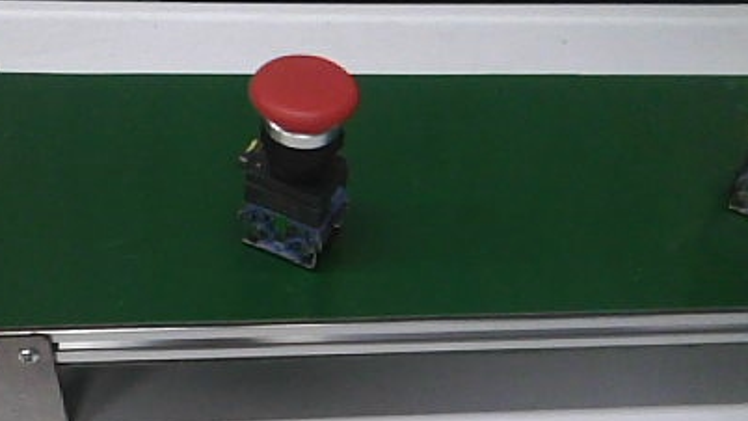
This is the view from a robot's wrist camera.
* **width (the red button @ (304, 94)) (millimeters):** 39
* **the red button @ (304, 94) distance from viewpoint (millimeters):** 329
